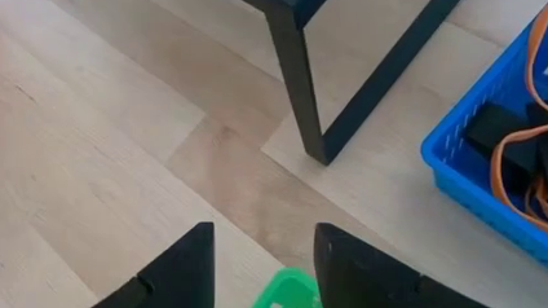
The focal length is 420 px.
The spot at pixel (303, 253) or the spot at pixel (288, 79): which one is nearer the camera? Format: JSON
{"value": "spot at pixel (288, 79)"}

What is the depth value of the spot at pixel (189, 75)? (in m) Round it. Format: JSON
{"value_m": 0.30}

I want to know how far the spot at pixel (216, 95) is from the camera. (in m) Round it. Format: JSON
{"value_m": 0.29}

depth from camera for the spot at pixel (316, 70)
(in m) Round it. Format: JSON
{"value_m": 0.29}

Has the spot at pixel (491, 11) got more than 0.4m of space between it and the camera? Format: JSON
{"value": false}

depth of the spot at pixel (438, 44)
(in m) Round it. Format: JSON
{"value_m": 0.28}

